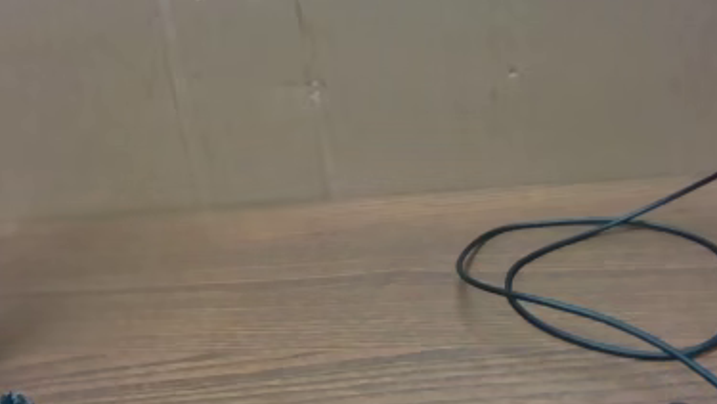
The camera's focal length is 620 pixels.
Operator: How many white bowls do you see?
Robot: None.
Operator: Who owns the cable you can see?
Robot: I can't tell from the photo who owns it.
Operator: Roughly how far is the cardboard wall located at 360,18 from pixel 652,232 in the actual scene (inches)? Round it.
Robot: 12
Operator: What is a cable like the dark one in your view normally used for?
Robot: It's normally used to carry electrical power or data between devices.
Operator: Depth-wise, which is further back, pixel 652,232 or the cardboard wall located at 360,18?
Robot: cardboard wall located at 360,18
